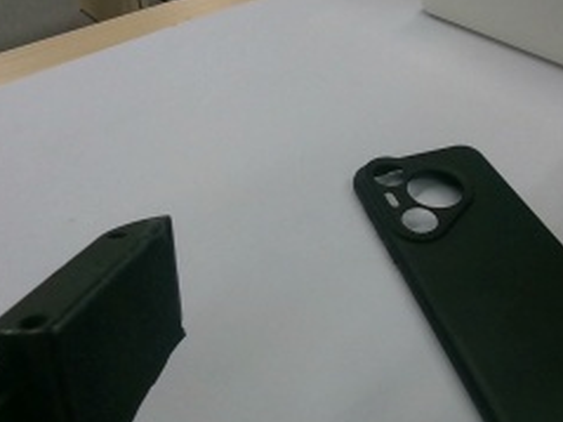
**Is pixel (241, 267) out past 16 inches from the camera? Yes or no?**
No.

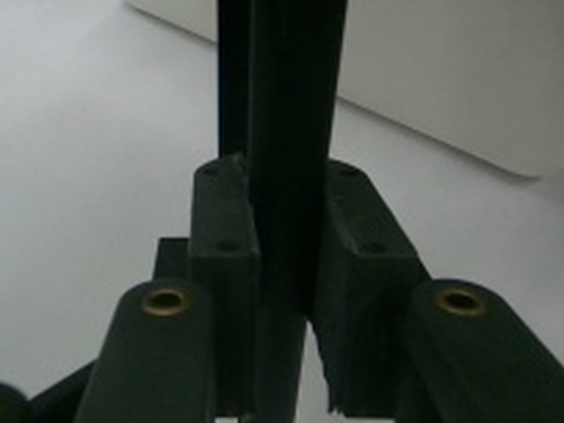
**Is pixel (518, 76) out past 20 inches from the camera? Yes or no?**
No.

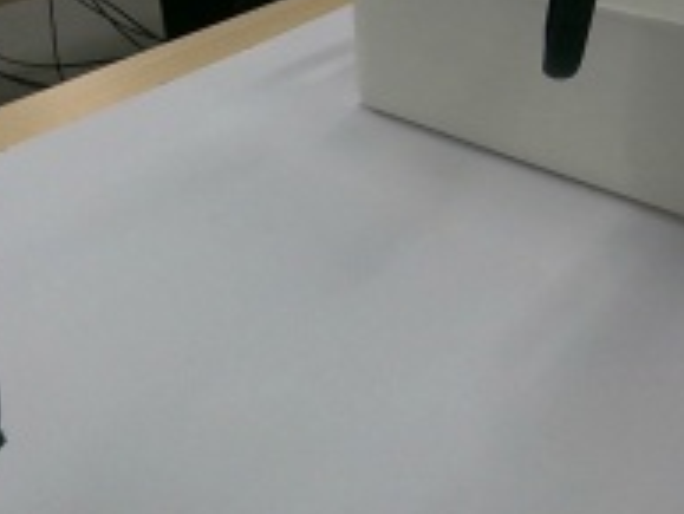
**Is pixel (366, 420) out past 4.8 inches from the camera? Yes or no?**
Yes.

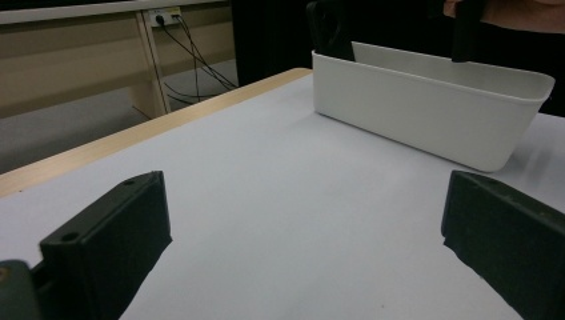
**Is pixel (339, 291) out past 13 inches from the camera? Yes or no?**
No.

